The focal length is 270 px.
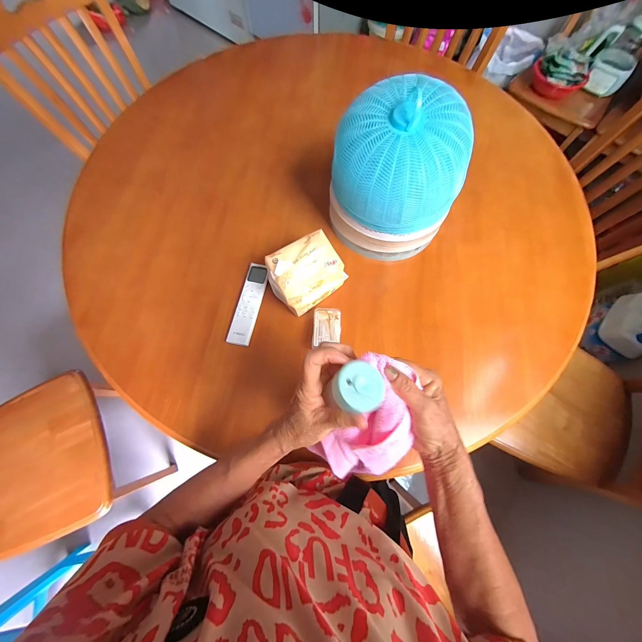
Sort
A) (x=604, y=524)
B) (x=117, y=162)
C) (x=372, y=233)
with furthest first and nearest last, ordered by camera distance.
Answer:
(x=604, y=524) > (x=117, y=162) > (x=372, y=233)

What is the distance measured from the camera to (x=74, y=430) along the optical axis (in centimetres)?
77.4

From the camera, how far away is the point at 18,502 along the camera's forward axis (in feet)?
2.416

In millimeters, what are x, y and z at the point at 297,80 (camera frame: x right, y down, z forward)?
(-64, -651, 730)

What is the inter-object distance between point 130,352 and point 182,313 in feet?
0.395

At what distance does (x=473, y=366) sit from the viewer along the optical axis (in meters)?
0.517

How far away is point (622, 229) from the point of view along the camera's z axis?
2.545 feet

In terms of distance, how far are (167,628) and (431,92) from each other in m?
0.652

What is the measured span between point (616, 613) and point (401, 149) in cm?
167.9

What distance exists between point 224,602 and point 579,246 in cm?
83.8

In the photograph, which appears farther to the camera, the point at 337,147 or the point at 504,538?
the point at 504,538

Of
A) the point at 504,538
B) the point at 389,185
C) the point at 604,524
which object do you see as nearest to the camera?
the point at 389,185

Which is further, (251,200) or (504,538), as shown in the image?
(504,538)

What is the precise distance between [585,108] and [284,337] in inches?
66.21

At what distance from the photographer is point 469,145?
0.426 meters

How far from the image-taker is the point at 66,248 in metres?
0.608

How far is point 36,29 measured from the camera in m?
0.754

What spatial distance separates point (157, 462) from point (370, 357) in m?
1.193

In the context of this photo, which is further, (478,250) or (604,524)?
(604,524)

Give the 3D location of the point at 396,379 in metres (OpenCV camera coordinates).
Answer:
(0.077, 0.060, 0.276)

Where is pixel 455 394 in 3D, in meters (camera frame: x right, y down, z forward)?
(0.252, 0.138, 0.507)

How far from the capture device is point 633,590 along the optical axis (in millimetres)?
914

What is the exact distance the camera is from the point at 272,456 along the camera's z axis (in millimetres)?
298
